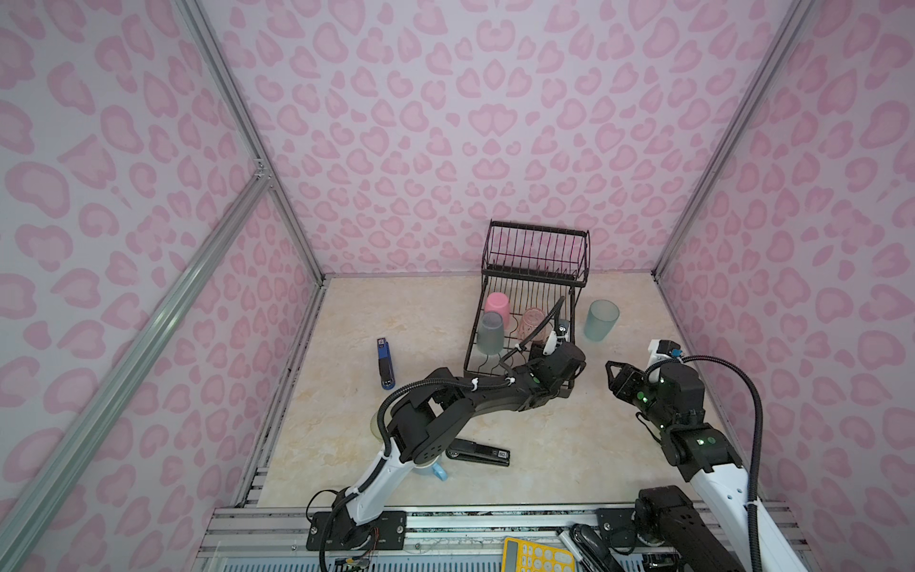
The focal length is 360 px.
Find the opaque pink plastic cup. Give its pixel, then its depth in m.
(498, 302), 0.990 m
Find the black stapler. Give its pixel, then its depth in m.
(457, 448), 0.806 m
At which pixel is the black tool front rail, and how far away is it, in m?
(593, 550), 0.678 m
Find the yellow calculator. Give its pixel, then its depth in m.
(514, 550), 0.711 m
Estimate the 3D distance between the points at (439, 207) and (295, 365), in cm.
63.0
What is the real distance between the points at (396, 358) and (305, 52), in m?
0.759
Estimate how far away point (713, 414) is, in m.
0.919
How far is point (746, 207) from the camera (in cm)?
88.4
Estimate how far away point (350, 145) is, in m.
0.922
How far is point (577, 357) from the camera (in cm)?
71.9
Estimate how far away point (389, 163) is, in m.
0.966
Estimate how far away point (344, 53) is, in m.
0.779
